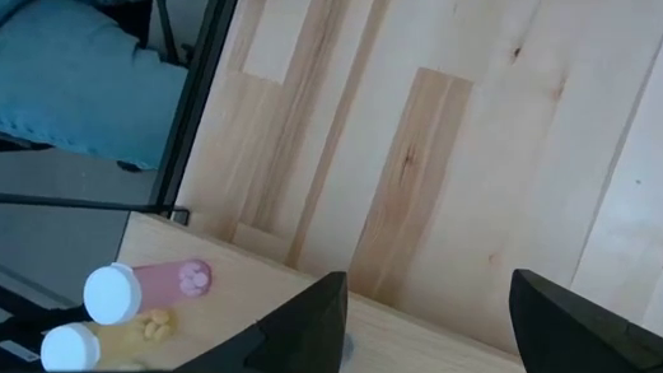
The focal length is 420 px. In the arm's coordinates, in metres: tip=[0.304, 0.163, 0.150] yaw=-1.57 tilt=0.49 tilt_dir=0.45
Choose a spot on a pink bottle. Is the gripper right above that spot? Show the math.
Pink bottle: pixel (146, 284)
Where the gripper would land: (466, 266)
Offset right in the picture ≈ -0.150 m
Offset up in the picture ≈ -0.009 m
Picture right, in the arm's axes = (cos(yaw), sin(yaw)) = (cos(-1.57), sin(-1.57)) = (0.001, -1.000)
Picture up, in the arm's axes = (-sin(yaw), cos(yaw)) = (1.000, 0.001)
Move = offset right × picture right + offset up × picture up = -0.150 × (0.001, -1.000) + (-0.009) × (1.000, 0.001) = (-0.009, 0.150) m
Goal = tip + move = (0.304, 0.163) + (-0.009, 0.150) = (0.295, 0.313) m
Length of the move = √((-0.009)² + 0.150²) = 0.150 m
Lined up (within 0.02 m)? 0.150 ≥ 0.02, so no
